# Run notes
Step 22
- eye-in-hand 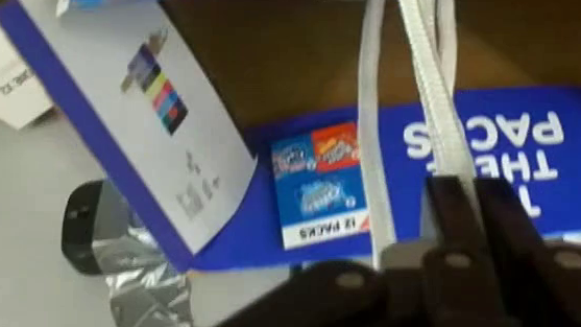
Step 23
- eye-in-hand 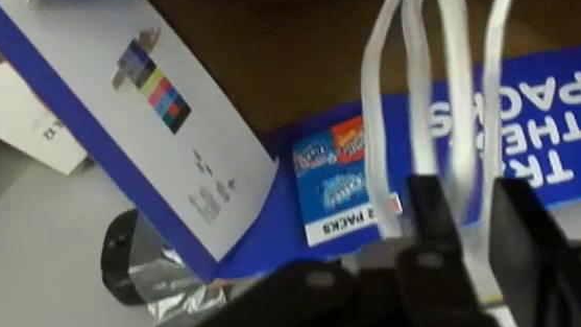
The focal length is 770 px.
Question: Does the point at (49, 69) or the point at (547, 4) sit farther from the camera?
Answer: the point at (547, 4)

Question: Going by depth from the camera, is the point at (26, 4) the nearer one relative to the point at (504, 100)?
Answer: yes

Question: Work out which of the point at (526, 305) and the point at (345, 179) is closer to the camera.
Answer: the point at (526, 305)

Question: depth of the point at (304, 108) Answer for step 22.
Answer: 16 in

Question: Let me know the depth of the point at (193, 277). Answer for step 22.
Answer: 17 in

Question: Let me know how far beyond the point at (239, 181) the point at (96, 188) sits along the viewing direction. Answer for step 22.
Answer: 3 in

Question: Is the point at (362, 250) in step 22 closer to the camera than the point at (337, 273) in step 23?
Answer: no

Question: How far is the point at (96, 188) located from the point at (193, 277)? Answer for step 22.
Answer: 3 in

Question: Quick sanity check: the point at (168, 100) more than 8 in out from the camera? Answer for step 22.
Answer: yes

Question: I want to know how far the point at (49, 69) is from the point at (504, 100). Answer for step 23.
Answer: 7 in

